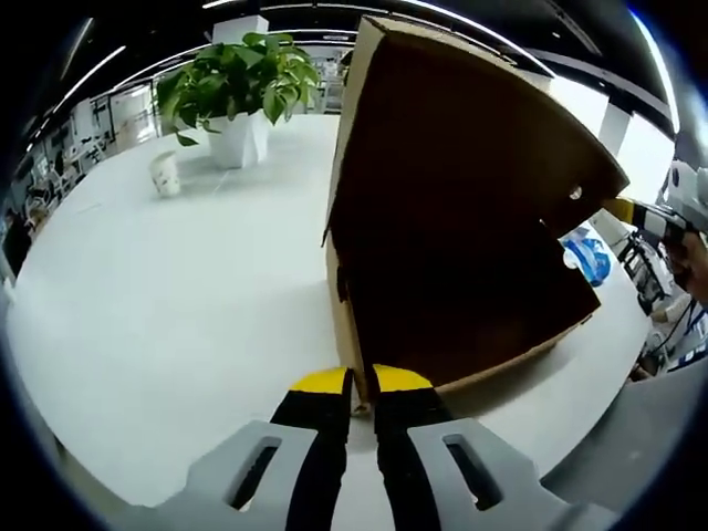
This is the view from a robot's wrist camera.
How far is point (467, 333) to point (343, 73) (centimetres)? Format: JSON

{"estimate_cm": 300.5}

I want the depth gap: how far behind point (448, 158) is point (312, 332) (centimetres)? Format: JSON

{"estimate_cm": 4.4}

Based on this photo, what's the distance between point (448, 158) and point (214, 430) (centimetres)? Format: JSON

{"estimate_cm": 30.3}

